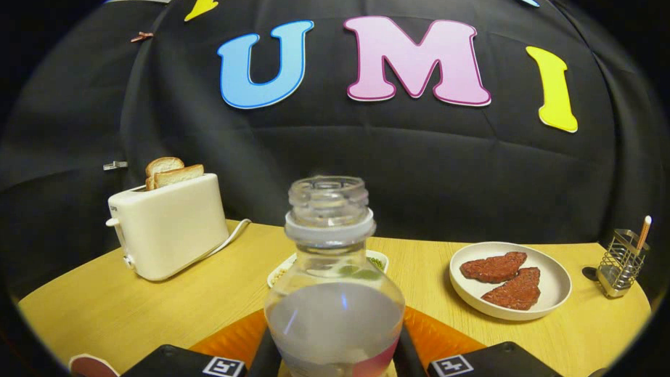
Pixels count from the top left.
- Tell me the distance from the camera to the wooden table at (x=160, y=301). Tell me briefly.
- Around 24.1 centimetres.
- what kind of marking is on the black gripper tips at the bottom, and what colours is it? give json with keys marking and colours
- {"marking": "square tag-like code", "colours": ["black", "white"]}
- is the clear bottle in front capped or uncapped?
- uncapped, the top is open
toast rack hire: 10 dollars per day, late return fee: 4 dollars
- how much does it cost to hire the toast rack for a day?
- it costs 10 dollars per day to hire the toast rack.
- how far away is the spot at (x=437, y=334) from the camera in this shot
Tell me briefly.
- Approximately 9.1 centimetres.
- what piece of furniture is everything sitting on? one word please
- table
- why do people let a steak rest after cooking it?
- so it keeps its juices
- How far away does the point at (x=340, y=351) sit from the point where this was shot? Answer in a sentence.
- Its depth is about 7.1 centimetres.
